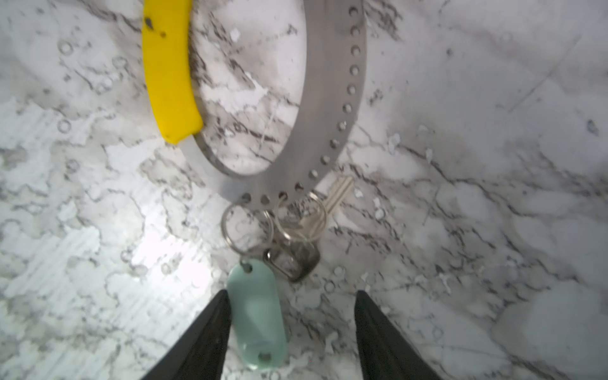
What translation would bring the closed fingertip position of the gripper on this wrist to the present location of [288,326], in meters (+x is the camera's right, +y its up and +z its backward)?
(-0.002, -0.013, -0.006)

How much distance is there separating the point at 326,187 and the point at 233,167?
0.142 ft

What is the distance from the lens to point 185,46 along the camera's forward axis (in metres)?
0.09

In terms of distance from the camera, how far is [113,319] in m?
0.09

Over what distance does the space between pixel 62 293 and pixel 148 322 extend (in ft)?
0.13

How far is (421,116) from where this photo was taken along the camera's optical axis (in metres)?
0.10

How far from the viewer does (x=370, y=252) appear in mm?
102

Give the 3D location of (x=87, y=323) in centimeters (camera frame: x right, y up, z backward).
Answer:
(-9.1, -5.8, -9.4)

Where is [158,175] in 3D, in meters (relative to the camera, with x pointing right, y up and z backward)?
(-0.060, 0.003, -0.094)

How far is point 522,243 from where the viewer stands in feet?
0.35

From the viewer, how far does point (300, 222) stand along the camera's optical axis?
9.9cm

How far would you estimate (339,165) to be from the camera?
0.10 metres

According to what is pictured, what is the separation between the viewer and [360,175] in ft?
0.33

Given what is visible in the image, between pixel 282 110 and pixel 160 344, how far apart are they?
0.375 ft

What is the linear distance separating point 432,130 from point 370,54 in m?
0.04

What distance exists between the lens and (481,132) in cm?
10.5

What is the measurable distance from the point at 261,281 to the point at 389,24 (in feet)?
0.41

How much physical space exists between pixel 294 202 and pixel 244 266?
3.5 cm

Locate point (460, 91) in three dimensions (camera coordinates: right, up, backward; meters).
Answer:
(0.081, 0.042, -0.103)

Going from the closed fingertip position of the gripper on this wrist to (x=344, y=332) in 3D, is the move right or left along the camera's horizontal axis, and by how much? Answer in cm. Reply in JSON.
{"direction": "right", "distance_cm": 2.5}

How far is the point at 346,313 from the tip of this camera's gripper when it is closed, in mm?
29

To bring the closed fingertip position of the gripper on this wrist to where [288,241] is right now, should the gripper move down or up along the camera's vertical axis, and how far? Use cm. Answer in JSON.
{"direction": "up", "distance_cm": 2.5}
